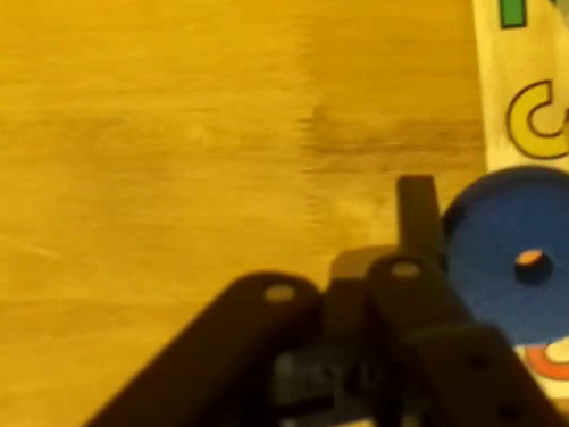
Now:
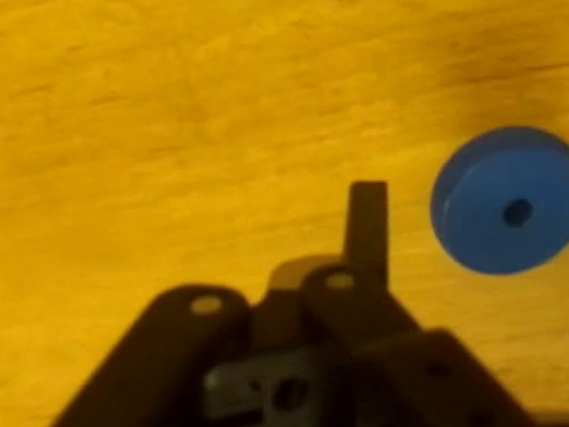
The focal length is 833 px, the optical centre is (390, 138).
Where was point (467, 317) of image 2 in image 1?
[82, 69]
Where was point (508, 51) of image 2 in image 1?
out of view
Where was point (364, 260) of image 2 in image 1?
on the gripper
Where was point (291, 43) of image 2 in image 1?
out of view
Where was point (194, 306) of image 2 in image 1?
on the gripper
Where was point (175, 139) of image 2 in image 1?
out of view
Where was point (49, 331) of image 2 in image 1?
out of view
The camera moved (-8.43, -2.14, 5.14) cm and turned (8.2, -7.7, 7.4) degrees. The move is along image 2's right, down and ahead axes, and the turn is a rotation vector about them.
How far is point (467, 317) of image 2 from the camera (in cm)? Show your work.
Same point in image 1: (82, 69)
Lens distortion: small
With the camera's turn undone = (82, 69) rotated by (-8.2, 7.7, -7.4) degrees = (205, 220)
Disparity in x = 205 - 467 = -262 px
Pixels from centre = 205 - 390 = -185 px
Depth = (focal length × move right - pixels from centre × move ahead) / disparity = (833 × (-8.43) - (-185) × 5.14) / (-262) = (-7022.19 - (-950.9)) / (-262) = -6071.29 / (-262) = 23.2 cm
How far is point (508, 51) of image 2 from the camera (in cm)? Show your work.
Same point in image 1: out of view, so can't triangulate
Estimated depth ≈ 20.8 cm
